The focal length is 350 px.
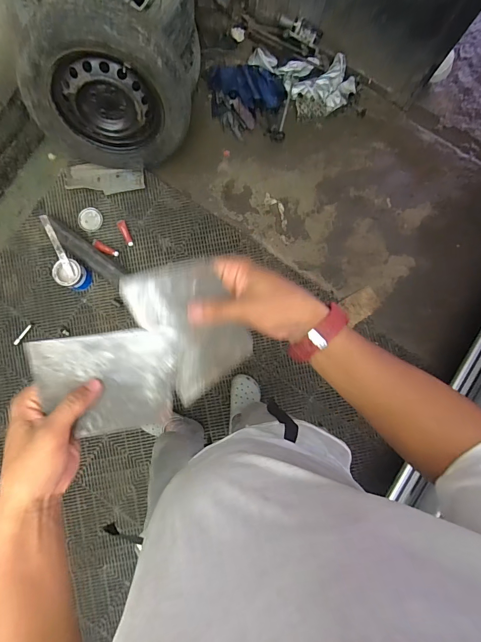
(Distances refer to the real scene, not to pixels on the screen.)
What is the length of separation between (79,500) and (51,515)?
1.306 metres

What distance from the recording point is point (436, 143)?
1601 mm

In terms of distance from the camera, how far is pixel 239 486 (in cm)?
37.4

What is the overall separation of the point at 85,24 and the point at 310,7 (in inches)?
35.91

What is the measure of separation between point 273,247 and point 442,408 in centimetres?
125.6

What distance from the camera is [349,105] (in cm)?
155.0

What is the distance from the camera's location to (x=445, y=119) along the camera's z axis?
1562mm

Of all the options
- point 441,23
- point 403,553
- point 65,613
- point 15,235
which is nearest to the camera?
point 403,553

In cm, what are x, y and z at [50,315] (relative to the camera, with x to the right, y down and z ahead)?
(-78.8, -2.4, 146.1)

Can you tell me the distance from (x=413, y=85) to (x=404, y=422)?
1592 mm

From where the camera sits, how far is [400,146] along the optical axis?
1591mm

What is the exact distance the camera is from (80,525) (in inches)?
55.56

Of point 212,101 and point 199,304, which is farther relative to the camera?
point 212,101

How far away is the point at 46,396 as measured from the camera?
0.352 meters

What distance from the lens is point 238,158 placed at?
153.3 cm

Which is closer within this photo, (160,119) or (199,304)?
(199,304)

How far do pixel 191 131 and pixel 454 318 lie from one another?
4.486 ft

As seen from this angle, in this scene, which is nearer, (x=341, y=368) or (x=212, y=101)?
(x=341, y=368)

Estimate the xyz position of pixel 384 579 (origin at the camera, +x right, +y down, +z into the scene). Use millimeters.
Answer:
(94, 169, 230)

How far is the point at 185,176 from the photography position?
1.513 meters

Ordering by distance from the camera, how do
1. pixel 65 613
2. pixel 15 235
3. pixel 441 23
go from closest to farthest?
1. pixel 65 613
2. pixel 441 23
3. pixel 15 235

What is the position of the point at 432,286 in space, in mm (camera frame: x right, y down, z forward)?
(859, -152, 1577)

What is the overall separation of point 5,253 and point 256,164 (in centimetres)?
114.4
